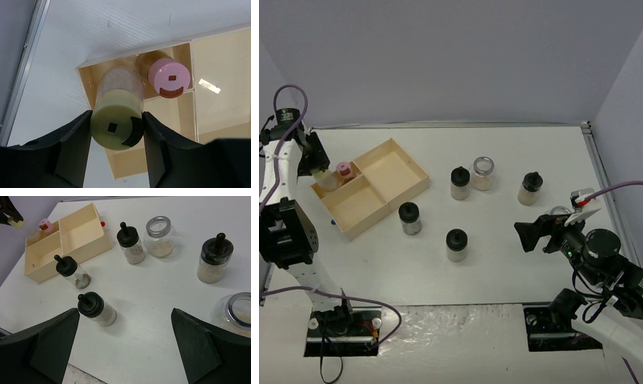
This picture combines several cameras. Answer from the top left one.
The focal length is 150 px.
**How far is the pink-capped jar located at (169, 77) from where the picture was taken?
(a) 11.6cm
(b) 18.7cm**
b

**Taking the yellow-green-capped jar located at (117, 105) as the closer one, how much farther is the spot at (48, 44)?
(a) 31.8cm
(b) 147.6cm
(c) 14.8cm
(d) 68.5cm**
c

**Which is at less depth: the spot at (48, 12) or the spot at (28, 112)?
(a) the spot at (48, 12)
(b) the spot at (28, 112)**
a

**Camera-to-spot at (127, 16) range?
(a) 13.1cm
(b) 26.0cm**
b

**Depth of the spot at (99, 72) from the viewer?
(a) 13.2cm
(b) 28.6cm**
b

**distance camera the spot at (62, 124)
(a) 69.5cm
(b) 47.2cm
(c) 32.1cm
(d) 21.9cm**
c

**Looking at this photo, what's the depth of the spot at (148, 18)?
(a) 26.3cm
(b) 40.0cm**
a

